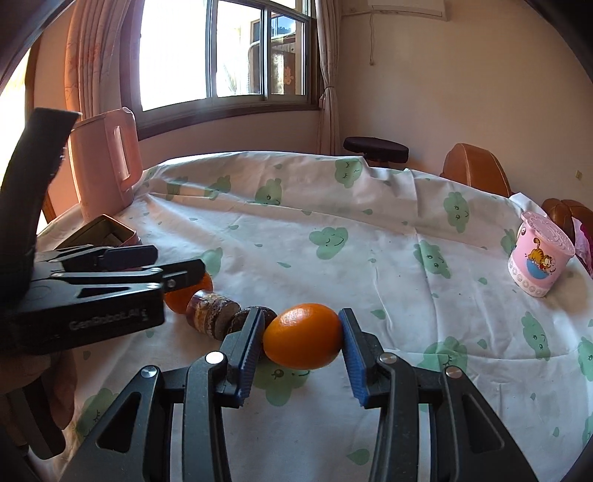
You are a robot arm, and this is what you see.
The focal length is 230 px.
### Distance between the spot at pixel (222, 156) and the spot at pixel (246, 153) please
Measure in cm.
4.7 cm

### what is distance of the spot at pixel (222, 156) to the camera
Measure in cm.
37.5 cm

### Need the closer of the spot at pixel (256, 356) and the spot at pixel (218, 214) to the camera.
The spot at pixel (256, 356)

### Which is nearer to us in this shot, the spot at pixel (356, 256) or the spot at pixel (230, 99)?
The spot at pixel (356, 256)

### distance camera the spot at pixel (246, 153)
Measure in cm.
37.1 cm

### Please report the distance between the lens and the spot at pixel (174, 306). Measure in cm.
16.4 cm

